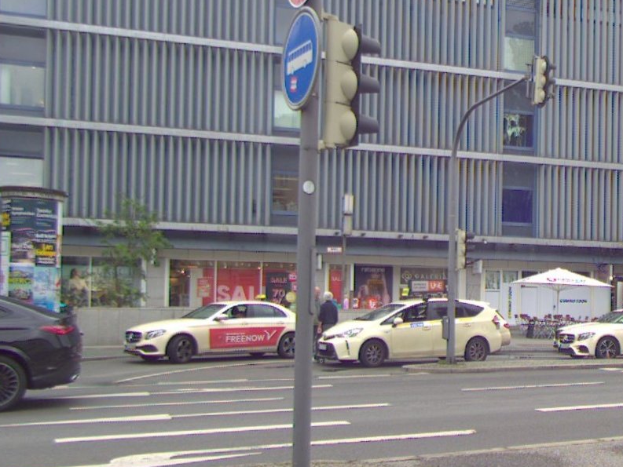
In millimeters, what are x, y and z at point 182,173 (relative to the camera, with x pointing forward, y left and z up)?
(36900, 5519, 2558)

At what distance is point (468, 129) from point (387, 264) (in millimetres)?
7768

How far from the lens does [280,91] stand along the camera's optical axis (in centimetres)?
555

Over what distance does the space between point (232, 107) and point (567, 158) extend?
16.5 m

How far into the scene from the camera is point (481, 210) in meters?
37.8

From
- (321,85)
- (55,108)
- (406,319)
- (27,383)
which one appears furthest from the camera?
(55,108)

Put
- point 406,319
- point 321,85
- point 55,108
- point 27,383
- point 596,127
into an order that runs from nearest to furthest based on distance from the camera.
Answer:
point 321,85 → point 27,383 → point 406,319 → point 55,108 → point 596,127

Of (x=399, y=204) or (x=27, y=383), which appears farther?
(x=399, y=204)

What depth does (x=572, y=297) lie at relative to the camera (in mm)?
39656

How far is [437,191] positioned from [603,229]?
29.8 feet

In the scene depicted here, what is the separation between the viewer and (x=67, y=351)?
446 inches

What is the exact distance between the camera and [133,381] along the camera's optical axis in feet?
45.5

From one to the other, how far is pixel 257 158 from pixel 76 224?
8110mm

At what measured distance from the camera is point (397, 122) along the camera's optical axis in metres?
38.1

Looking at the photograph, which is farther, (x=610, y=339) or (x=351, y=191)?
(x=351, y=191)

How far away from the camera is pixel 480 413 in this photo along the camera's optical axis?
9362 mm

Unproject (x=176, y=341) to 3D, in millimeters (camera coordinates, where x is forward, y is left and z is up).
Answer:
(18988, 3045, -2451)

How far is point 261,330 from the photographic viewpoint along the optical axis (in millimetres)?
20192

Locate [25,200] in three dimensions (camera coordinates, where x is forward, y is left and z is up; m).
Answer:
(21.53, 6.97, 0.74)

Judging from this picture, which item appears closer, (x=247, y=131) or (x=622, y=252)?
(x=247, y=131)

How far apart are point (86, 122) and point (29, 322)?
84.7 ft

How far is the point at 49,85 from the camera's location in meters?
36.5

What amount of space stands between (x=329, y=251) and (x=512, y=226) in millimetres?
9286
